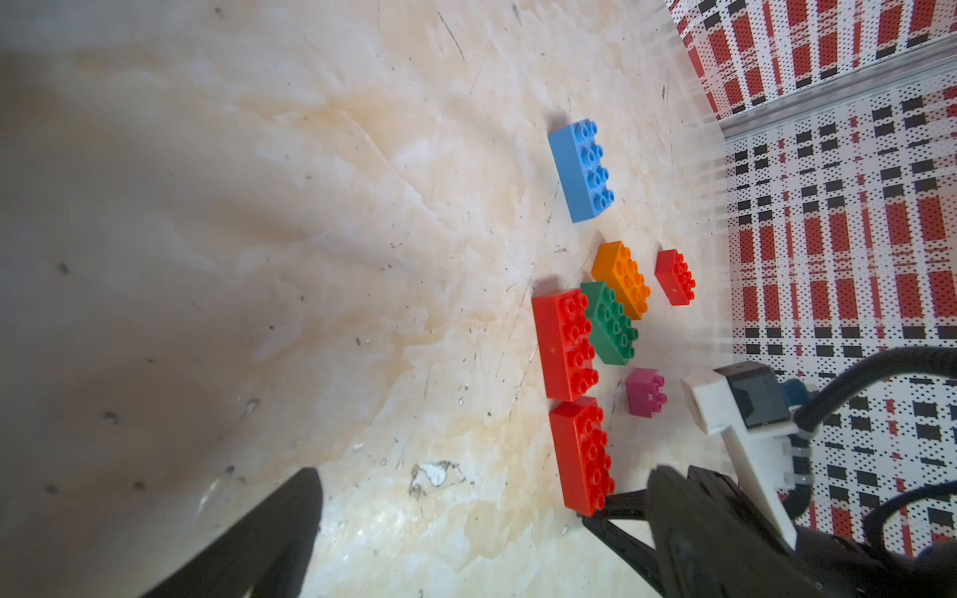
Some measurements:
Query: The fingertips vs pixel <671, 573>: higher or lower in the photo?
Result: higher
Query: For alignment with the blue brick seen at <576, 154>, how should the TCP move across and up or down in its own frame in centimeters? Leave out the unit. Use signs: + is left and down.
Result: (-6.6, -6.4)
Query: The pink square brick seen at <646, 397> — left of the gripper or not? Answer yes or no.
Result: no
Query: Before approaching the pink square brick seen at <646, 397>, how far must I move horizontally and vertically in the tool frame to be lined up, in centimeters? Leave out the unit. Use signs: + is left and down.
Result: (-14.5, 12.2)
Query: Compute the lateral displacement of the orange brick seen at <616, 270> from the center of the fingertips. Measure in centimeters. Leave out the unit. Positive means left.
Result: -10.5
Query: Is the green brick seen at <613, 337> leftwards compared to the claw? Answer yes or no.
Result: no
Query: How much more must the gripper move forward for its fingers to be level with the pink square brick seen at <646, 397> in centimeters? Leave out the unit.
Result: 16.6
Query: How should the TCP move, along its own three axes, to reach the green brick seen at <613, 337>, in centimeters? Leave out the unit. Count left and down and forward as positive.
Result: (-9.9, 5.4, 15.2)
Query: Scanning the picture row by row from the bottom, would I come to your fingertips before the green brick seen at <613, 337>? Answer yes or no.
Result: yes
